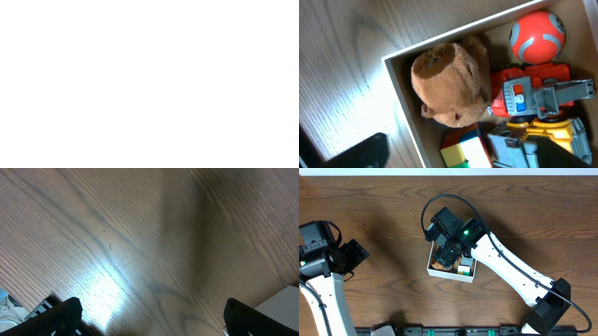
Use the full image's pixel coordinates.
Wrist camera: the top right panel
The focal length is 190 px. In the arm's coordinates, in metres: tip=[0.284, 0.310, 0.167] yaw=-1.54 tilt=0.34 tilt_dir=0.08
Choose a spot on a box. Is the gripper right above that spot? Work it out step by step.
Box: at (399, 94)
Spot straight below the gripper: (462, 107)
Gap right in the image ≈ -0.060 m
Gap up in the image ≈ 0.013 m
Image right, in the arm's axes = (cos(yaw), sin(yaw)) = (cos(-1.54), sin(-1.54)) = (0.031, -1.000)
Image up, in the arm's axes = (-sin(yaw), cos(yaw)) = (1.000, 0.031)
Move = gap right * image right + gap up * image up = -0.060 * (0.031, -1.000) + 0.013 * (1.000, 0.031) = (0.011, 0.060) m
Target = tip + move = (0.284, 0.310) + (0.011, 0.060) = (0.295, 0.370) m
Distance to move = sqrt(0.011^2 + 0.060^2) = 0.061 m
Lined up (within 0.02 m)? 0.061 >= 0.02, so no
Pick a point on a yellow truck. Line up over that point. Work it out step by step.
Yellow truck: at (560, 132)
Spot straight below the gripper: (462, 107)
Gap right in the image ≈ 0.099 m
Gap up in the image ≈ -0.027 m
Image right, in the arm's axes = (cos(yaw), sin(yaw)) = (cos(-1.54), sin(-1.54)) = (0.031, -1.000)
Image up, in the arm's axes = (-sin(yaw), cos(yaw)) = (1.000, 0.031)
Move = gap right * image right + gap up * image up = 0.099 * (0.031, -1.000) + (-0.027) * (1.000, 0.031) = (-0.024, -0.100) m
Target = tip + move = (0.284, 0.310) + (-0.024, -0.100) = (0.260, 0.210) m
Distance to move = sqrt((-0.024)^2 + (-0.100)^2) = 0.103 m
Lined up before moving (within 0.02 m)? 0.103 >= 0.02, so no
